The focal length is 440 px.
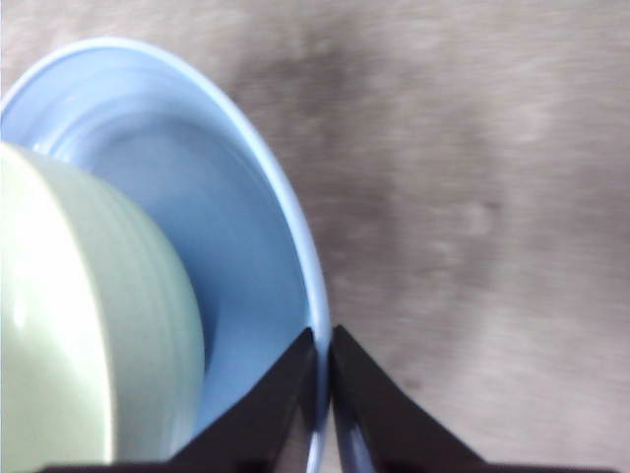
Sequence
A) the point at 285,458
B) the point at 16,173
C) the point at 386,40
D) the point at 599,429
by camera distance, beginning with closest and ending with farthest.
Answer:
the point at 285,458 → the point at 16,173 → the point at 599,429 → the point at 386,40

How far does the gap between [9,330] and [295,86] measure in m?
0.171

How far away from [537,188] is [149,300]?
146 mm

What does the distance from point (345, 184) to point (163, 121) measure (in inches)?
3.63

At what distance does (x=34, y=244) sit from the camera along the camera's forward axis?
0.540 ft

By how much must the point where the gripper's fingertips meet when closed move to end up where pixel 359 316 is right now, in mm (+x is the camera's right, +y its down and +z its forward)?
(16, 8, 81)

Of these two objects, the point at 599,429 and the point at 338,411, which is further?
the point at 599,429

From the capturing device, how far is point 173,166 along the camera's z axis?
0.155 meters

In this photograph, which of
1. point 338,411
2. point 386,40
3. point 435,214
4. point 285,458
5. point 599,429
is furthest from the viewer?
point 386,40

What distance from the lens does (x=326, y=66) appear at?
230 mm

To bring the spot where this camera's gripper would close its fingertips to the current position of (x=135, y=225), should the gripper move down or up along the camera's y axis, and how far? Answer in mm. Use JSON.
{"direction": "up", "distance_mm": 32}

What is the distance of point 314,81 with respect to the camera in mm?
232

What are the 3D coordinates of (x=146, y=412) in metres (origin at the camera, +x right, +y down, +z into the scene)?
(-0.041, 0.041, 0.103)

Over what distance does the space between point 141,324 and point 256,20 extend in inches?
8.27

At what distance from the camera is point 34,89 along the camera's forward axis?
0.514 ft

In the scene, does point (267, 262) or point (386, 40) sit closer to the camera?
point (267, 262)

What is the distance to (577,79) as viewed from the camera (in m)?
0.172

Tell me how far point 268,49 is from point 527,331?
0.195m

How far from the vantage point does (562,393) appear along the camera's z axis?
0.162 metres

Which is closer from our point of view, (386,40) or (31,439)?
(31,439)

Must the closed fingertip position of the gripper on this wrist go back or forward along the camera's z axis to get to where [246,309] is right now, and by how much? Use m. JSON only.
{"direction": "forward", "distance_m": 0.021}

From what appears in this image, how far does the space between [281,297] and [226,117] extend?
5.6 centimetres

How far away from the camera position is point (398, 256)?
0.198 metres

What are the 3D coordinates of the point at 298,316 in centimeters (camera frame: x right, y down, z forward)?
(-0.7, 2.4, 13.3)

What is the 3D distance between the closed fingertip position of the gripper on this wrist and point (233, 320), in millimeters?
38

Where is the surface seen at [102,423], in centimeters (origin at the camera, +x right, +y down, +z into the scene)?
(-4.6, 4.0, 9.4)

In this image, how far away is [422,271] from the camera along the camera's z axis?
0.192m
